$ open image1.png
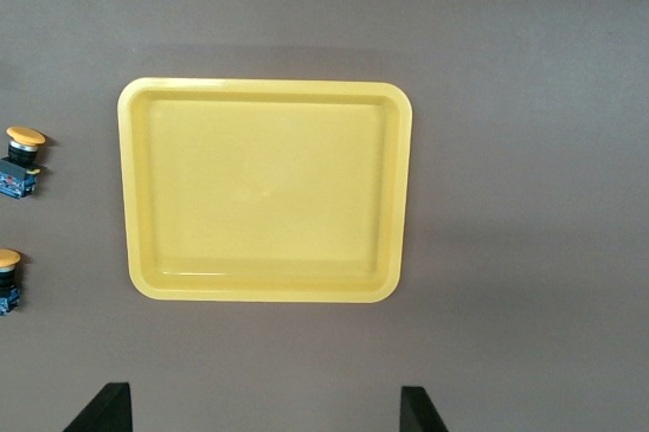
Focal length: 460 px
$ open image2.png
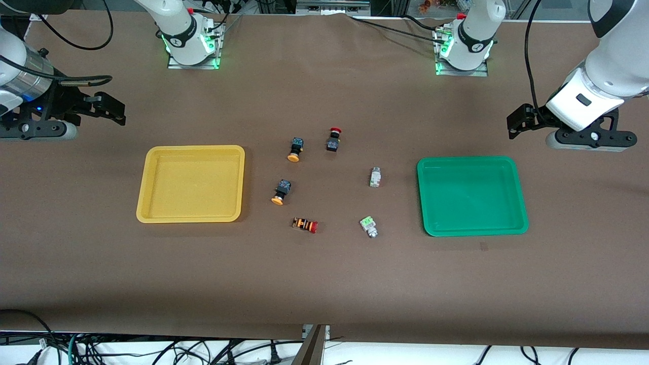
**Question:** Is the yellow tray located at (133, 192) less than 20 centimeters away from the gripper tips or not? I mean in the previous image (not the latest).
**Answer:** no

